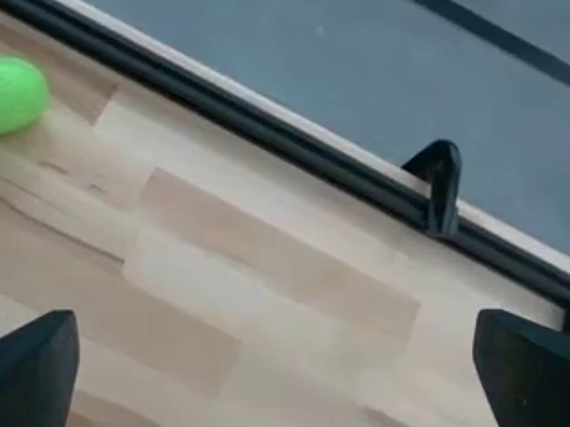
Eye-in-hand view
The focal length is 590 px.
Depth-wise, of point (551,82) and point (266,199), the nearer is point (266,199).
The scene depth at point (9,185) is 0.39 m.
Between point (11,80) and point (536,274), the nearer to the camera turns out to be point (11,80).
Along the optical axis, point (120,4) is offset behind point (91,359) by 1.10 m.
The 3D distance between point (551,82) and point (266,199) comes to 1.60 m.
As the crow flies, point (91,359) to point (536,274) is 0.34 m.
